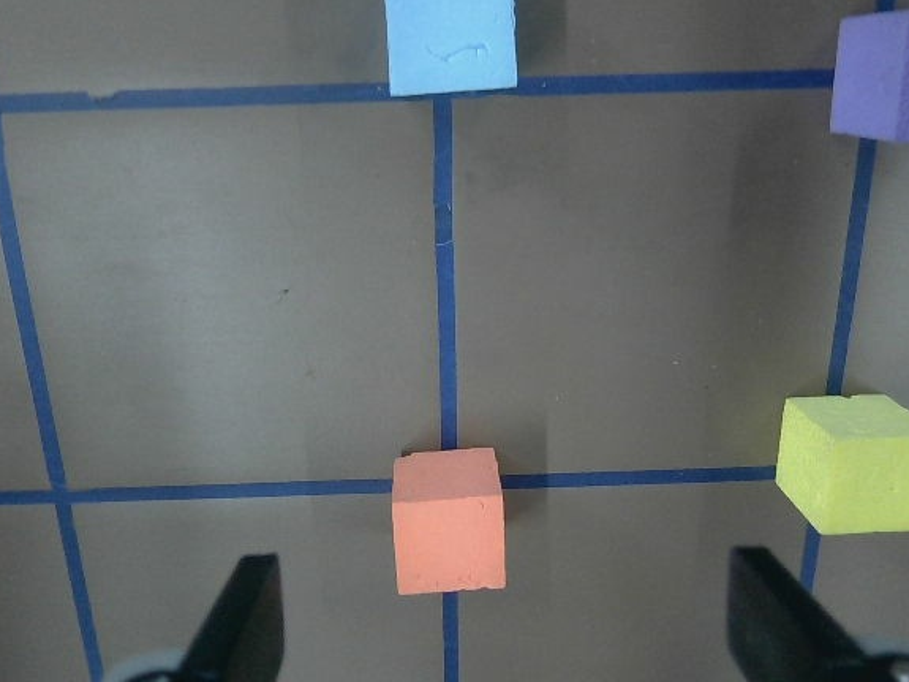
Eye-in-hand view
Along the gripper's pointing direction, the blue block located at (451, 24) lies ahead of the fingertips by 190 millimetres.
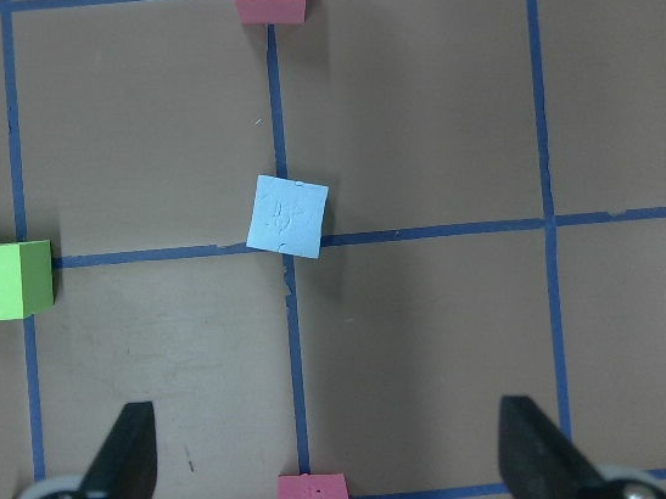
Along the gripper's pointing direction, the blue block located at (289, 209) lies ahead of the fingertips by 298 millimetres.
